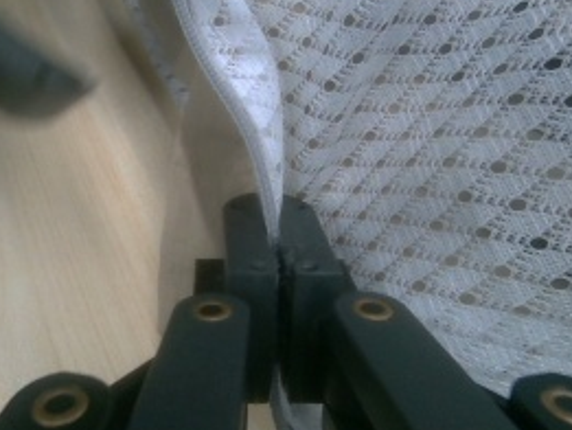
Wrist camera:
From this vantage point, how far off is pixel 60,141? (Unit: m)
0.140
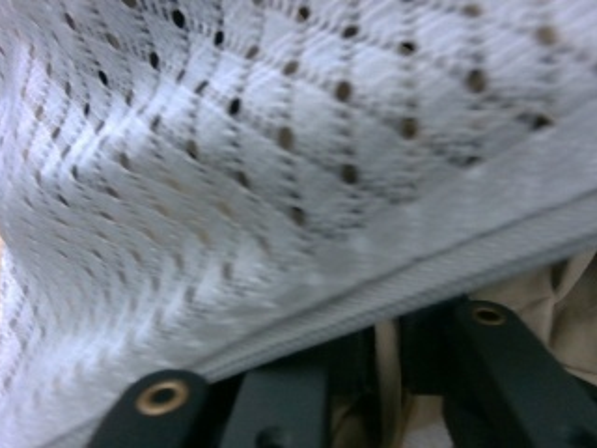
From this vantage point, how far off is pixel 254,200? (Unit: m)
0.075
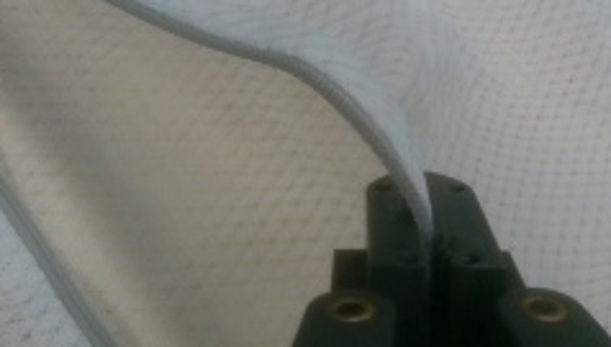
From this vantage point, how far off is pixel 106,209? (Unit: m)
0.180
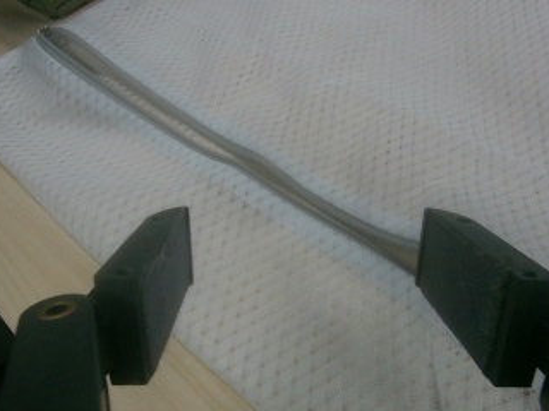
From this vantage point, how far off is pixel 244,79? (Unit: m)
0.234
